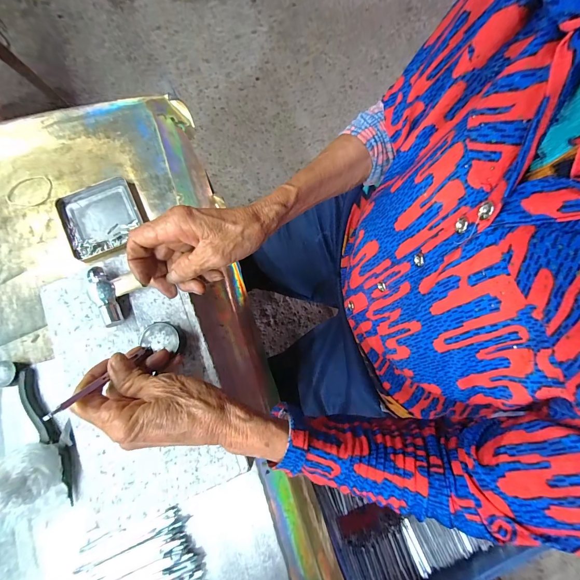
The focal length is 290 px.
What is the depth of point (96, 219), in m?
0.400
